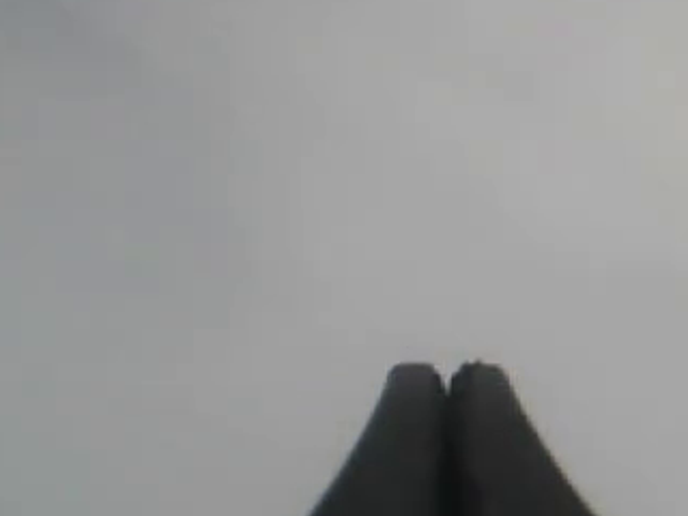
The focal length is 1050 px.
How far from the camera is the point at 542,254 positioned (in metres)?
0.172

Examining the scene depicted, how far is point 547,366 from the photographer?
171mm

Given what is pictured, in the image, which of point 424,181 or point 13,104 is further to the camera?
point 424,181

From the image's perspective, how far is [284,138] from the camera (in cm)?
15.6

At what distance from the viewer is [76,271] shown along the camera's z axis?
0.473 ft

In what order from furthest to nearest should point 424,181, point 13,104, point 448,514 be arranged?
point 424,181 → point 13,104 → point 448,514

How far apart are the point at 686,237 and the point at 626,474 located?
0.042m

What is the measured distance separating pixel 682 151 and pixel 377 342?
0.068 m

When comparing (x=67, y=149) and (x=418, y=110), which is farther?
(x=418, y=110)

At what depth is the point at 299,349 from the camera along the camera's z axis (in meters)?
0.155

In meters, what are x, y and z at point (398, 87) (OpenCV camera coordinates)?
(0.008, -0.027, 0.164)

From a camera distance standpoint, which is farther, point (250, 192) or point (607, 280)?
point (607, 280)

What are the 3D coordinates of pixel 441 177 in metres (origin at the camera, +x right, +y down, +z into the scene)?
(0.015, -0.013, 0.166)

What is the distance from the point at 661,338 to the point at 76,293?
0.097 m

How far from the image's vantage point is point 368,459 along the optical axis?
95 millimetres

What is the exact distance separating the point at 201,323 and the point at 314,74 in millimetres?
40

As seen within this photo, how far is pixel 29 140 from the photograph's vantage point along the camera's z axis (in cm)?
14.2

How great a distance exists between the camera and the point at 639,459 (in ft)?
0.579

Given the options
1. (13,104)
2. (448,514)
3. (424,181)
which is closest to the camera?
(448,514)

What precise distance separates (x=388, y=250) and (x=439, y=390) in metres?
0.055

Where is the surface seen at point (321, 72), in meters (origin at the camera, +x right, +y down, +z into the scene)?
(-0.003, -0.028, 0.159)

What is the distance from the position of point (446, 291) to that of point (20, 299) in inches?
2.42

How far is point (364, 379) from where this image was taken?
6.25 inches
